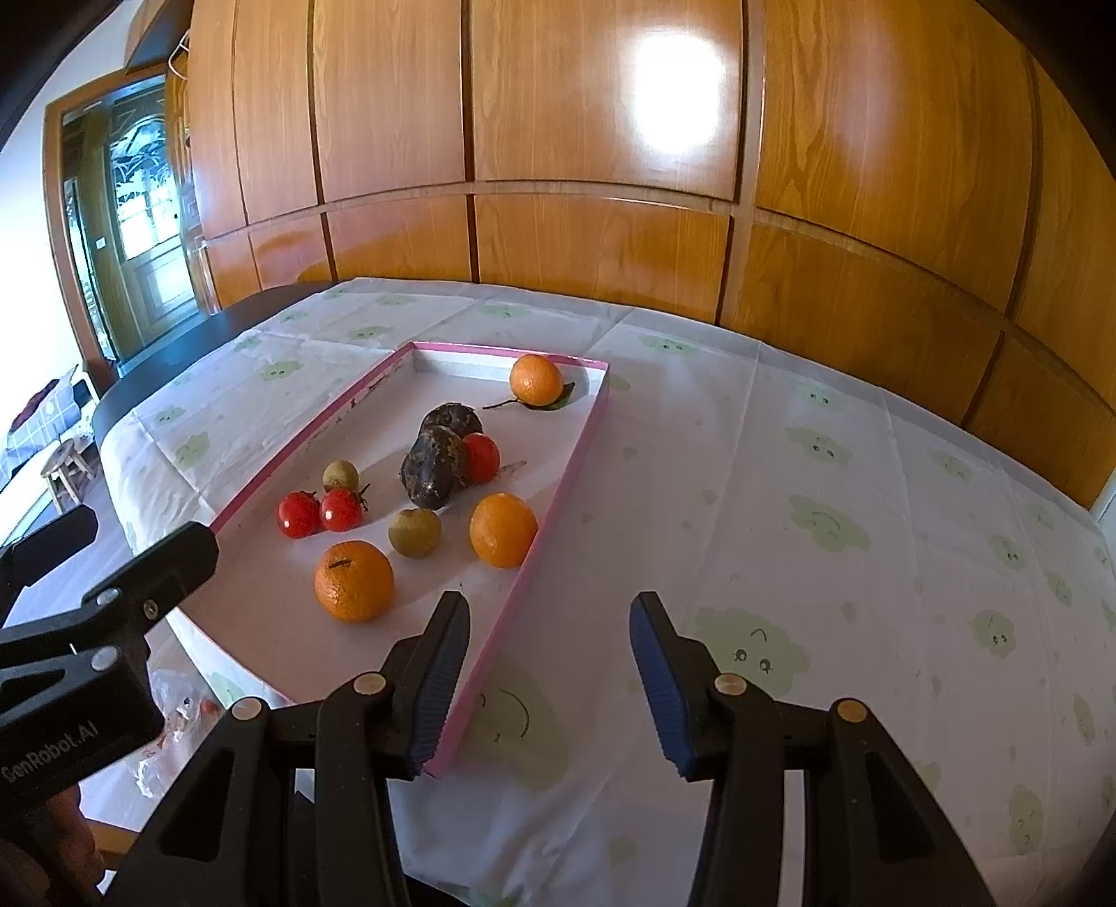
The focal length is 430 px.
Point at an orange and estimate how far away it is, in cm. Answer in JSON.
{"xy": [501, 527], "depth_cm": 20.2}
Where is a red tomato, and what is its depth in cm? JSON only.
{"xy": [482, 455], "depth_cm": 25.0}
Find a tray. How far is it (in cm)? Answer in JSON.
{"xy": [257, 609], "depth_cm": 19.3}
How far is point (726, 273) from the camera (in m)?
0.45
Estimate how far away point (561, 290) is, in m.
0.56
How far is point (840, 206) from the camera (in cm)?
31.9
